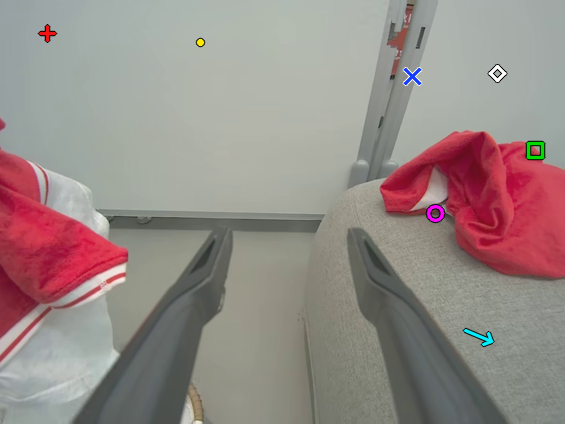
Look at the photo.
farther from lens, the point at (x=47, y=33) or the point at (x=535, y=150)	point at (x=47, y=33)
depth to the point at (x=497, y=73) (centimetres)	55.7
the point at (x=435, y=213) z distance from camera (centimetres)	30.9
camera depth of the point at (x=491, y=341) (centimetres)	20.1
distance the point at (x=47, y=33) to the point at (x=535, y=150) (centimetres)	76.0
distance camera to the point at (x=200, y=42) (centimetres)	51.1
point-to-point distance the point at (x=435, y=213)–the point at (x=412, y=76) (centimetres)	37.8
